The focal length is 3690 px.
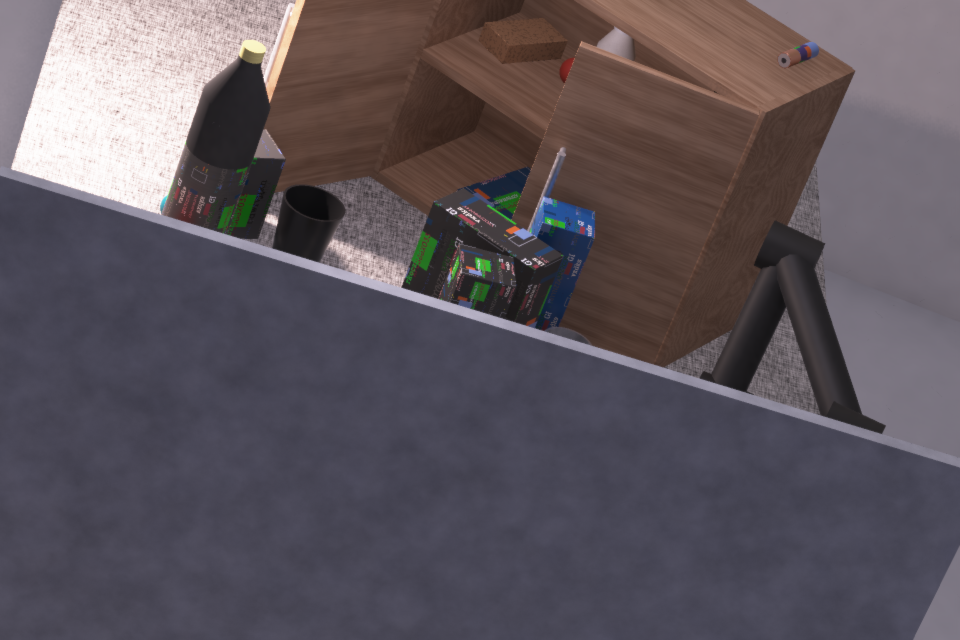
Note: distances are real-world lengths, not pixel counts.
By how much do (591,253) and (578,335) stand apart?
128 mm

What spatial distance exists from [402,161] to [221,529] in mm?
984

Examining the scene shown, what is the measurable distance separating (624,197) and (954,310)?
101.00 inches

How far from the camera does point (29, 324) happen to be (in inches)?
161.16

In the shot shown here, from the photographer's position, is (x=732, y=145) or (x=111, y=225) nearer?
(x=111, y=225)

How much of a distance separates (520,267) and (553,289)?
0.141m

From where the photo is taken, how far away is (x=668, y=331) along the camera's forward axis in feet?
15.861

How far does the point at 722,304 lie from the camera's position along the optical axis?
4.930 m

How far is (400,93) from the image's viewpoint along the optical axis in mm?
4971

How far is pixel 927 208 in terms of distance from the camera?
709.2 cm

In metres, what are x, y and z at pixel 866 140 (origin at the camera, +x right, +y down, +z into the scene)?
(0.738, -0.343, 7.047)

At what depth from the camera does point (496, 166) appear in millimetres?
5153

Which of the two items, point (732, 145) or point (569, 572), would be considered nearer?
point (569, 572)

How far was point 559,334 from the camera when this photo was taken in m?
4.715

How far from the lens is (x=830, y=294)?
280.38 inches

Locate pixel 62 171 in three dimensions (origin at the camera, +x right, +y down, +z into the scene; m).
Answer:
(-0.543, -0.193, 4.799)

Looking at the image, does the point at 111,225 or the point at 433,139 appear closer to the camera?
the point at 111,225
